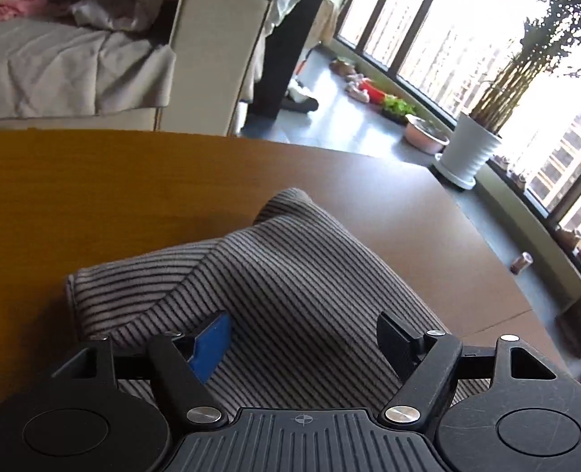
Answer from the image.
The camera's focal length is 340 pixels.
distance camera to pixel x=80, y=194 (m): 0.224
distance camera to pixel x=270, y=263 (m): 0.158
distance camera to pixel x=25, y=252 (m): 0.173
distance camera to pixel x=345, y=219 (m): 0.311
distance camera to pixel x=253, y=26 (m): 0.768
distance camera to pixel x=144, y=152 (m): 0.284
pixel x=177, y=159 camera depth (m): 0.293
